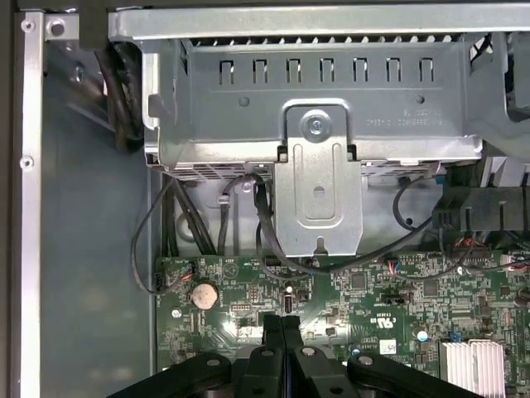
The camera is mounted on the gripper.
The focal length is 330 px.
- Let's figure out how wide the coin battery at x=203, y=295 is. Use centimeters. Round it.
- about 2 cm
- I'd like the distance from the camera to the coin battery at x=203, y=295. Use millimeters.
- about 255 mm
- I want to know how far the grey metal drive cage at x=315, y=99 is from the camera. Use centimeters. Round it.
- about 18 cm
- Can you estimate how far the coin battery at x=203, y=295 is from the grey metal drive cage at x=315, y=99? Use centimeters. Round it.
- about 17 cm
